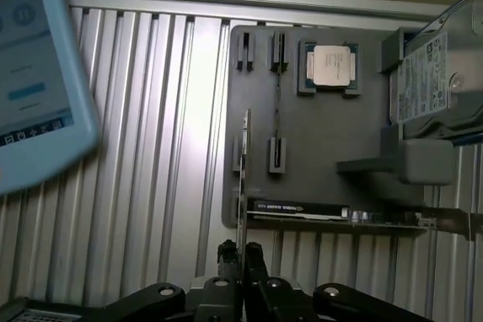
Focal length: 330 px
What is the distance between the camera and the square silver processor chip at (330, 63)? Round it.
Maybe 34 cm.
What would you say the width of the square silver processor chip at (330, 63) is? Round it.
5 cm wide.
